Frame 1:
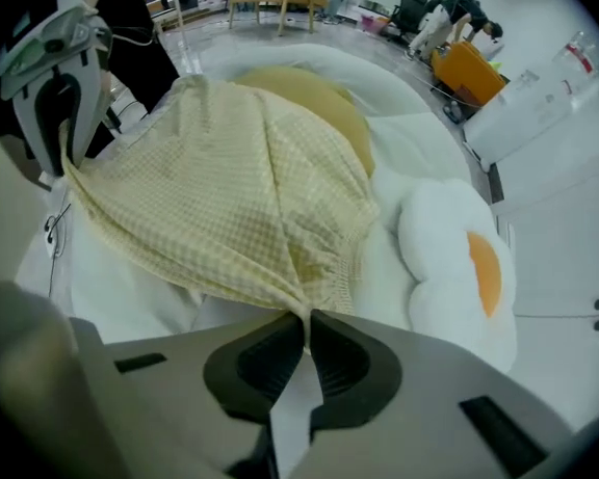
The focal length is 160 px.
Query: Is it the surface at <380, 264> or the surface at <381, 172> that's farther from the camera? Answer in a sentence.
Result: The surface at <381, 172> is the farther one.
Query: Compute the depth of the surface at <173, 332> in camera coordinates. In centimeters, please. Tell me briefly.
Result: About 14.9 cm.
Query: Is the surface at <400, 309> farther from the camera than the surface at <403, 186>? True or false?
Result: false
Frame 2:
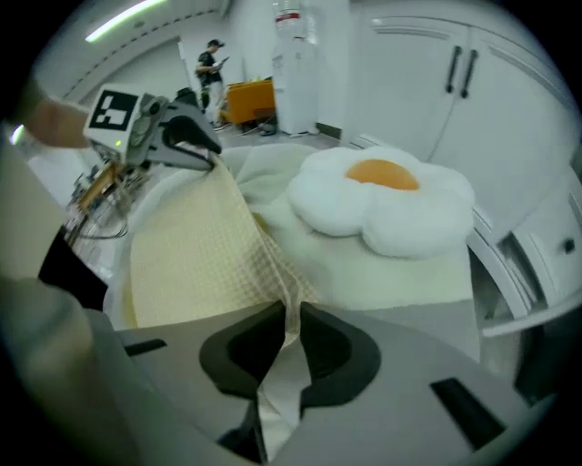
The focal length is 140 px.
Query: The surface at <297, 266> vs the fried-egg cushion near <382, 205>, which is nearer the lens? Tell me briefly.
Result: the fried-egg cushion near <382, 205>
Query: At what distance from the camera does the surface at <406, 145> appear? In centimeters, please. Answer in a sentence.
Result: It's roughly 28.8 cm from the lens.
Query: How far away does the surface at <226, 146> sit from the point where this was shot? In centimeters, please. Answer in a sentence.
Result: It's about 118.6 cm away.
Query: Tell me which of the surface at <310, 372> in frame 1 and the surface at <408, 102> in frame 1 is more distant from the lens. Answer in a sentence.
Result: It's the surface at <408, 102> in frame 1.
